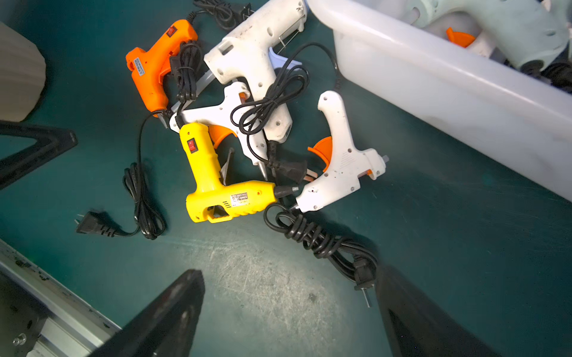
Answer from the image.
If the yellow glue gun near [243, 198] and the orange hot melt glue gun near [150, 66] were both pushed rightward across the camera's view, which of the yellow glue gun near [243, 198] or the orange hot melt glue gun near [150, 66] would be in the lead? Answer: The yellow glue gun
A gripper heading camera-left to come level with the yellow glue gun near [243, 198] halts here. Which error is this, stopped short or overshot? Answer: Stopped short
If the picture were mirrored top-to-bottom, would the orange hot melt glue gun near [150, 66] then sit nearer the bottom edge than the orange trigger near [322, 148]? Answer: Yes
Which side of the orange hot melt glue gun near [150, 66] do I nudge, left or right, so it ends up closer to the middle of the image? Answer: Left
